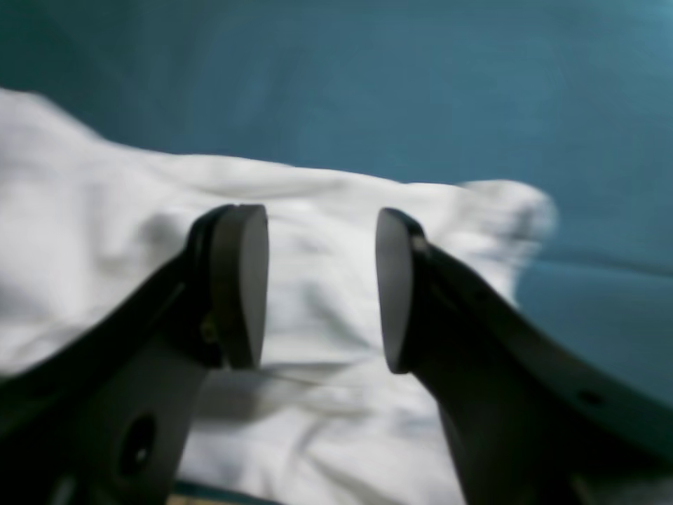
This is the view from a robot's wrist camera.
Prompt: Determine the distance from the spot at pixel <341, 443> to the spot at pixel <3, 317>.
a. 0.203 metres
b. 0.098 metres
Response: a.

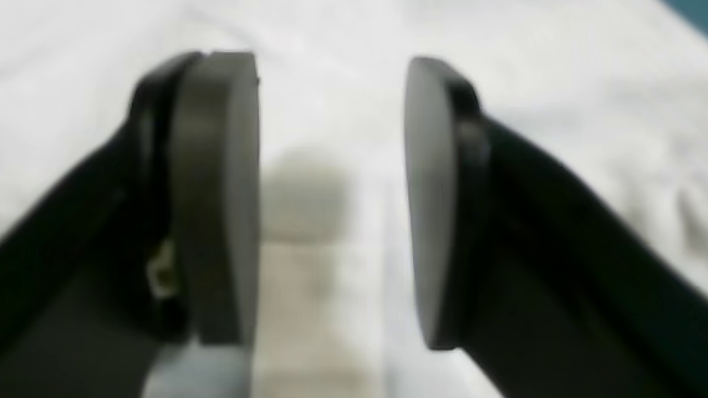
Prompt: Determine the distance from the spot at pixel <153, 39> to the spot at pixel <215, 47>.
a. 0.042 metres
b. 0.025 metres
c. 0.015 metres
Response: c.

